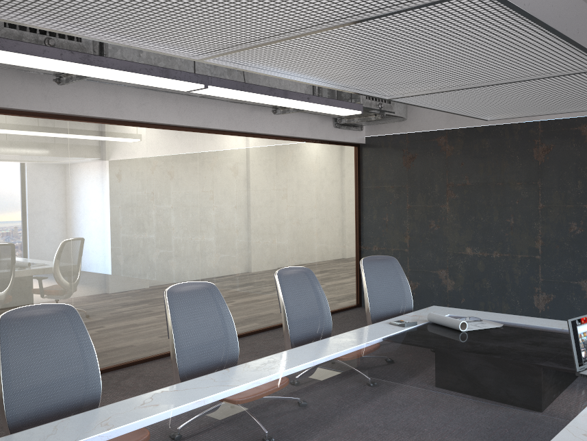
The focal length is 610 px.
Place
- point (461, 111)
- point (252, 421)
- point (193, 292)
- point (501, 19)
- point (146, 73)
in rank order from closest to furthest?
point (501, 19) < point (252, 421) < point (193, 292) < point (146, 73) < point (461, 111)

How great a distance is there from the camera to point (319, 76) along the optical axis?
328 cm

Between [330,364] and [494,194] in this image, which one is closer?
[330,364]

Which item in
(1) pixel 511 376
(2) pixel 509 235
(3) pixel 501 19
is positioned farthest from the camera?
(2) pixel 509 235

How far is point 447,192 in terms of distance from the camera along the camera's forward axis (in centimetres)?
821

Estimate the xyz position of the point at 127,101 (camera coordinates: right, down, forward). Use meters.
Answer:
(-1.61, -1.16, 5.83)

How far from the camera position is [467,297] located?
26.5 feet

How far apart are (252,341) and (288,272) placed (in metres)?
3.01

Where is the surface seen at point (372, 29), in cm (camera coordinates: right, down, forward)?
(31, -74, 237)

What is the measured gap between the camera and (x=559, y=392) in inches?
112

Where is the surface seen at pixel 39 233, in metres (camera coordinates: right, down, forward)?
(-2.24, 0.11, 5.29)

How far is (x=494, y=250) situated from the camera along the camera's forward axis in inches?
308

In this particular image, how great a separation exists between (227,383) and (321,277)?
5.48m

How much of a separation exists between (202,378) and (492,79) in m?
2.30

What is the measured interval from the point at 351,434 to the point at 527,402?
0.88 m

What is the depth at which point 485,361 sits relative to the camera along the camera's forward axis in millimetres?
3363

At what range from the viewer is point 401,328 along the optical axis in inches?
166

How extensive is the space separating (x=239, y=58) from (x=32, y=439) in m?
1.83

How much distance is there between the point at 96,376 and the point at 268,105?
4278 millimetres

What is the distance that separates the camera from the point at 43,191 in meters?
5.32

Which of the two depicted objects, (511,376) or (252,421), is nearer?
(252,421)

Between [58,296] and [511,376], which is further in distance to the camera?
[58,296]

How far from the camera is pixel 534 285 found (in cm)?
753
